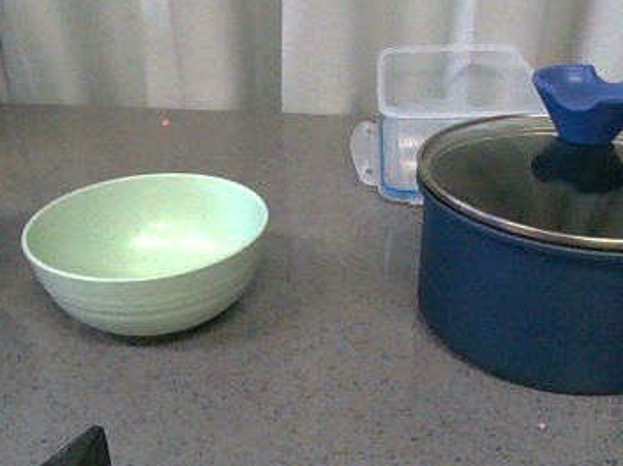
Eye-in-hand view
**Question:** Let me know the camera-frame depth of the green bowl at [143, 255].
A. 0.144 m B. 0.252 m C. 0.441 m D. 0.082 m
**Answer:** C

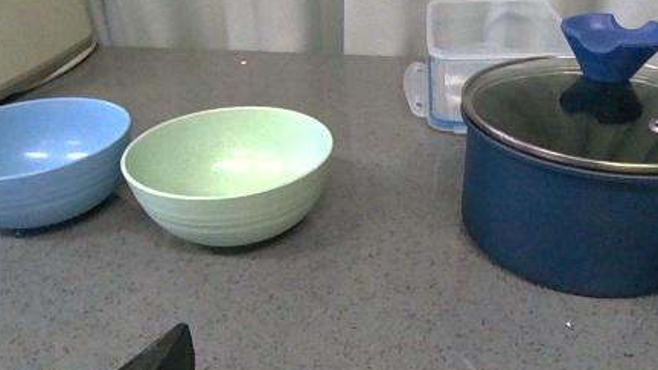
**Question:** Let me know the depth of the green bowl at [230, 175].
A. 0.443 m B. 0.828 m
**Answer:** A

